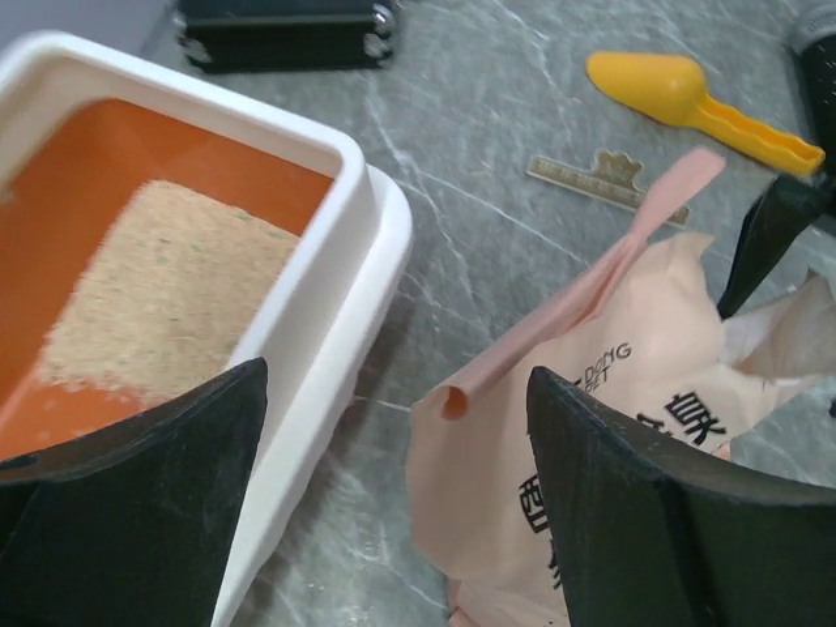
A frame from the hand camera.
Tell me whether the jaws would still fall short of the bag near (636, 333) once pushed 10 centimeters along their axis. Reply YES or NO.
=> NO
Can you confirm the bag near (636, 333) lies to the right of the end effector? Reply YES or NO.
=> YES
